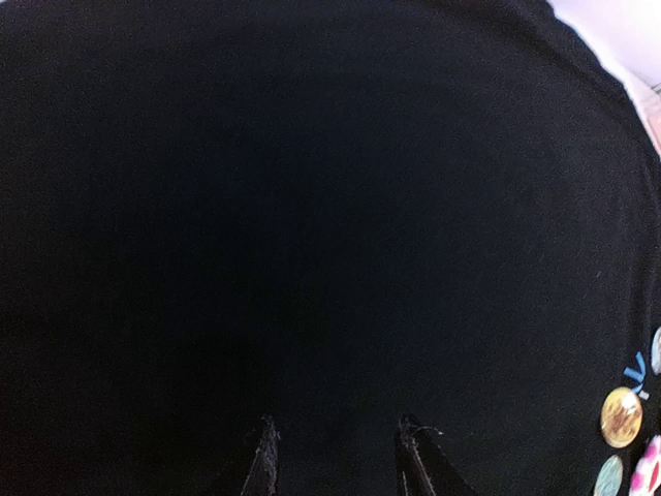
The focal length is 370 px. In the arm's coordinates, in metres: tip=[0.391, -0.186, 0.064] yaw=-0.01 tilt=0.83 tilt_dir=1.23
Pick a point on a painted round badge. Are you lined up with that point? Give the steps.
Painted round badge: pixel (609, 481)
Where the gripper would land if it went straight down: (296, 410)
Offset right in the picture: about 0.243 m
Offset up in the picture: about -0.101 m
Picture right, in the arm's axes = (cos(yaw), sin(yaw)) = (cos(-0.01), sin(-0.01)) = (1.000, -0.010)
Picture up, in the arm's axes = (-sin(yaw), cos(yaw)) = (0.010, 1.000)
Move = offset right * picture right + offset up * picture up = 0.243 * (1.000, -0.010) + (-0.101) * (0.010, 1.000) = (0.242, -0.103) m
Target = tip + move = (0.391, -0.186) + (0.242, -0.103) = (0.633, -0.289) m
Distance to move = sqrt(0.242^2 + (-0.103)^2) = 0.263 m
Lined up (within 0.02 m)? 0.263 >= 0.02, so no
